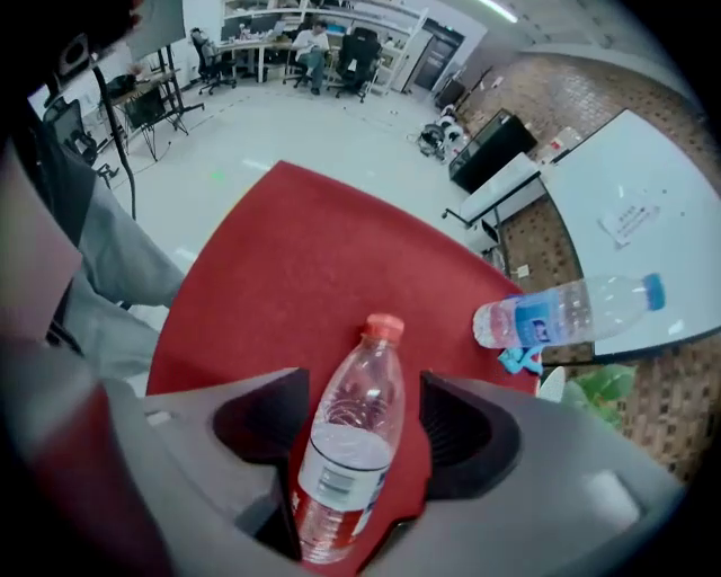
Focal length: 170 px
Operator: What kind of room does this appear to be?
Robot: It appears to be an office or lab with desks, chairs and a pale floor.
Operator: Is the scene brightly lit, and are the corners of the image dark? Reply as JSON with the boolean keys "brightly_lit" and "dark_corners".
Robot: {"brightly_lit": true, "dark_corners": true}
Operator: How far is the red cap located at x=385, y=328 from me, looking through this camera?
Robot: 157mm
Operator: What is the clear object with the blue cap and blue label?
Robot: It is a clear plastic bottle.
Operator: Does the spot at pixel x=256, y=290 or the spot at pixel x=270, y=196 sit farther from the camera?
Robot: The spot at pixel x=270, y=196
Operator: How much is the distance from the spot at pixel x=270, y=196 to the red cap located at x=385, y=328?
Robot: 203mm
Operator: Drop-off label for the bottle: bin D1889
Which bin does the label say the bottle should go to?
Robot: The label says the bottle should go to bin D1889.
Operator: In terms of distance to the camera, which is greater: the spot at pixel x=416, y=154 or the spot at pixel x=434, y=431?
Robot: The spot at pixel x=416, y=154
